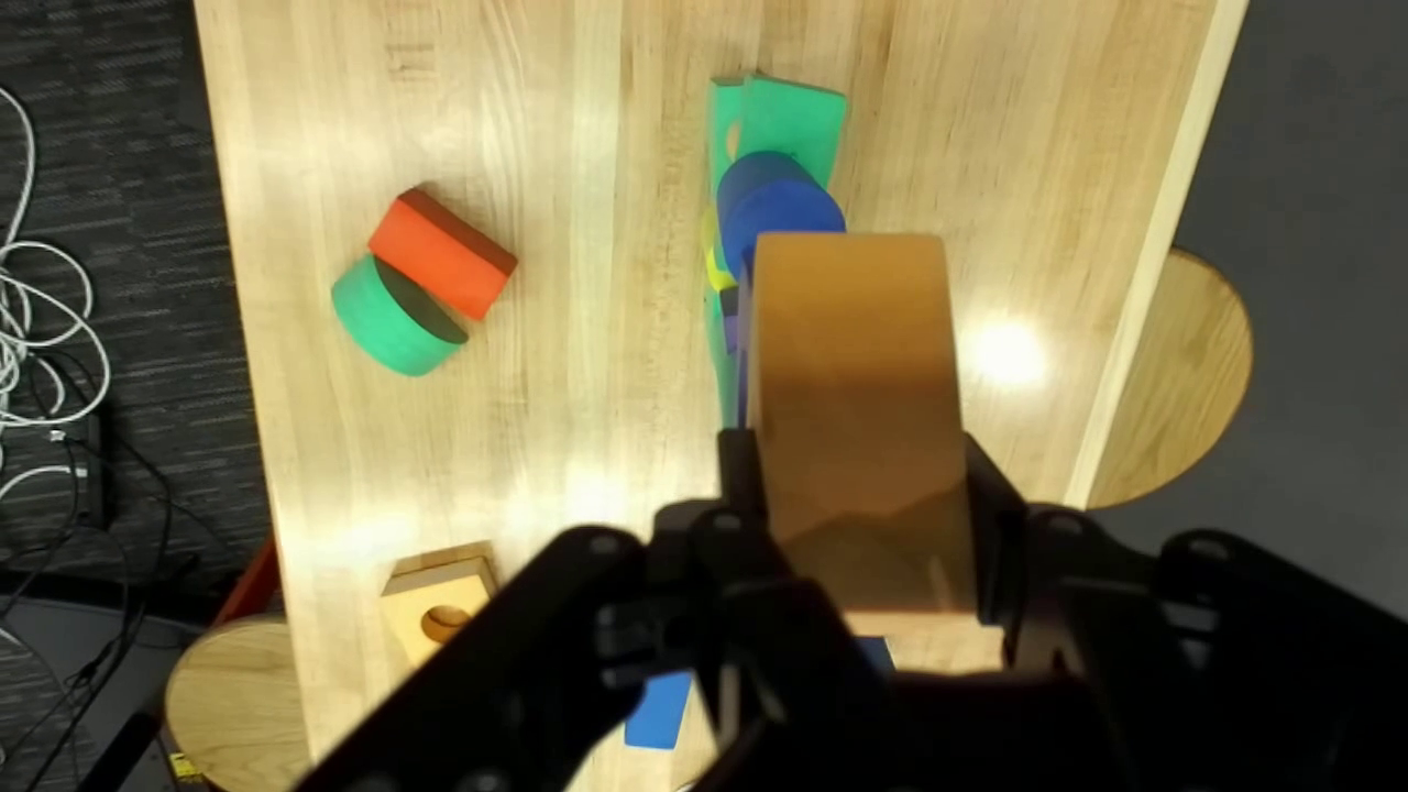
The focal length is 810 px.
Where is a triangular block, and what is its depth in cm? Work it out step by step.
Position in the image: (854, 352)
Opposite edges: (754, 439), (963, 428)
Span in pixels = √((963 - 754)² + (439 - 428)²) = 209 px
Actual span ≈ 3.9 cm
Depth = focal length · actual span / span in pixels = 810 · 3.9 / 209 = 15.1 cm
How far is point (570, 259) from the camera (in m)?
0.509
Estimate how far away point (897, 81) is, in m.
0.478
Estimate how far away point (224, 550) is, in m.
1.646
